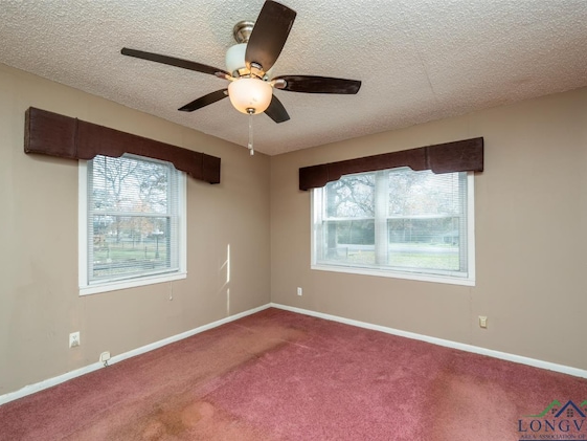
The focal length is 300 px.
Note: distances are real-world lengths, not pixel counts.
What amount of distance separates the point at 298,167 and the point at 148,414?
3.30 metres

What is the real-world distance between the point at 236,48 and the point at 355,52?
0.85m

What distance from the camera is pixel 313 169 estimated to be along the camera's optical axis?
4.08 m

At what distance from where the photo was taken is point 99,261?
270 centimetres

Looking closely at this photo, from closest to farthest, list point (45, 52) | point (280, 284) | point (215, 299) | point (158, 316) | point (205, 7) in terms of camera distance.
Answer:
point (205, 7) → point (45, 52) → point (158, 316) → point (215, 299) → point (280, 284)

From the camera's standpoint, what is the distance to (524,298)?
2.77 m

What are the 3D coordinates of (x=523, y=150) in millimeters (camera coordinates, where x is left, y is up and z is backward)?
(-2119, 646, -2794)

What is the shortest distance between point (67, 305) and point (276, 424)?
1.93 m

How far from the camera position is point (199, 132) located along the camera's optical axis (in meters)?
3.52

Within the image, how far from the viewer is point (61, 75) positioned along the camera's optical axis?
7.52ft

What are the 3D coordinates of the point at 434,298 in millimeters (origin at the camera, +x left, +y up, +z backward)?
(-1505, -826, -3218)

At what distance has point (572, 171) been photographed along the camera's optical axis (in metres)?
2.58

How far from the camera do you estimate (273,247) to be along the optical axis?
458 centimetres

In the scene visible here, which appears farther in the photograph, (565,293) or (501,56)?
(565,293)

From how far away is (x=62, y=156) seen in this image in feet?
7.75

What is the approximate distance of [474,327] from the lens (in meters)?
3.00

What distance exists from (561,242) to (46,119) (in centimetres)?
433

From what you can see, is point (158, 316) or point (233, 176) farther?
point (233, 176)

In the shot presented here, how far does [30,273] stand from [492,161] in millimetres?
4105

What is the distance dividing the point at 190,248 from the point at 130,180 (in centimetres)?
98

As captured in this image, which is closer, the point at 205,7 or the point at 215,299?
the point at 205,7

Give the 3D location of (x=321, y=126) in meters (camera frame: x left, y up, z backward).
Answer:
(-0.32, 1.07, -3.39)

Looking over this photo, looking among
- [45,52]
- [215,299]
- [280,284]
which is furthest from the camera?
[280,284]
